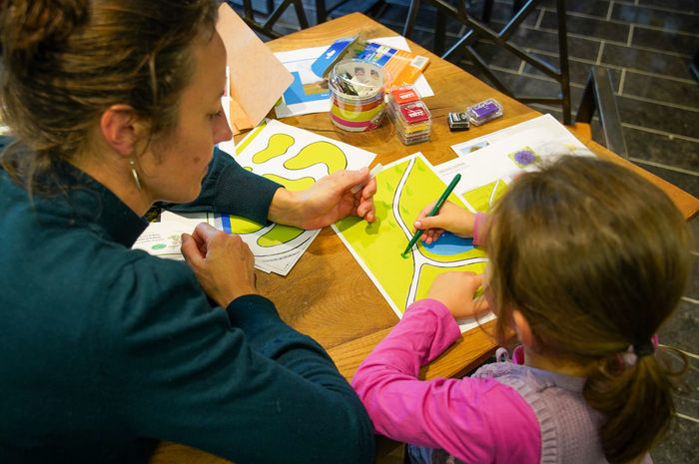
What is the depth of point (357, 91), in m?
1.237
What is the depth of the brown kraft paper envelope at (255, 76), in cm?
127.5
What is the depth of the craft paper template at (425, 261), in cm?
104.1
